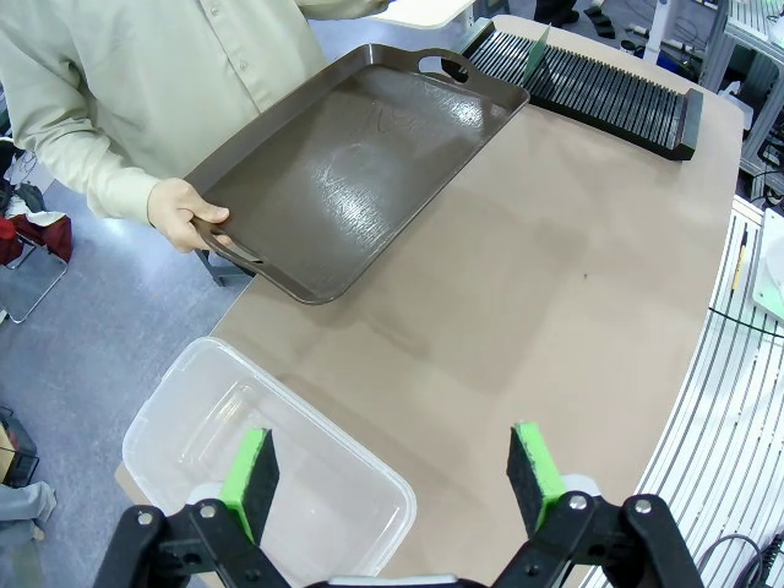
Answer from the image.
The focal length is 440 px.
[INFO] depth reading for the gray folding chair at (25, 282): 1.932 meters.
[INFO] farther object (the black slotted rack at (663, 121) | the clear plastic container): The black slotted rack.
